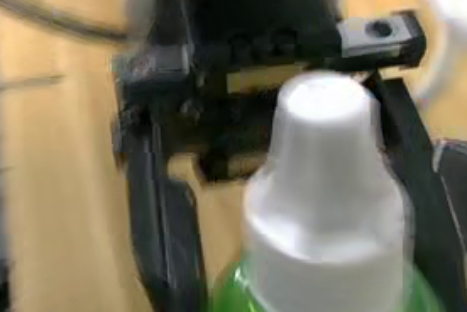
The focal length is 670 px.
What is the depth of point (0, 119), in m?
0.445
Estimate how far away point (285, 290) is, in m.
0.110
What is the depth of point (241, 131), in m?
0.177
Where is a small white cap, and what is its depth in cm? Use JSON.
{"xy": [325, 204], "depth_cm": 10.0}
